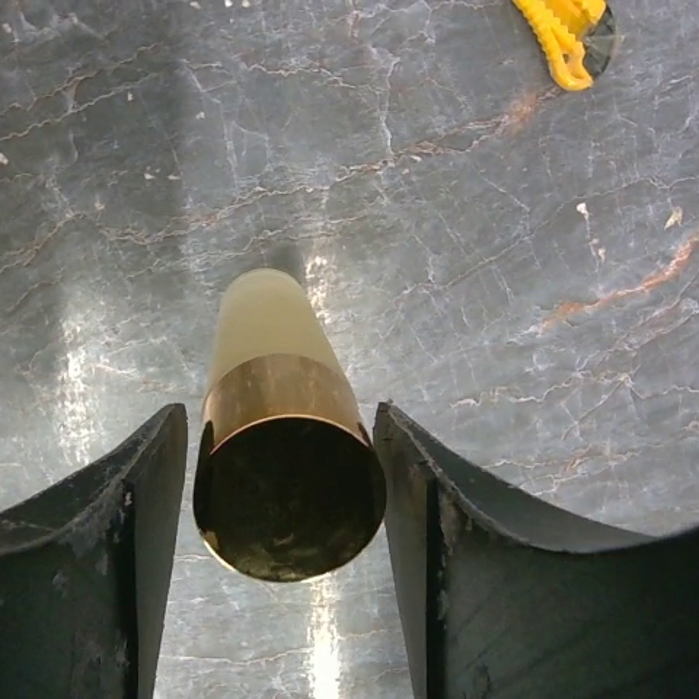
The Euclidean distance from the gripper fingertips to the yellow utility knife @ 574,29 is 0.215 m.
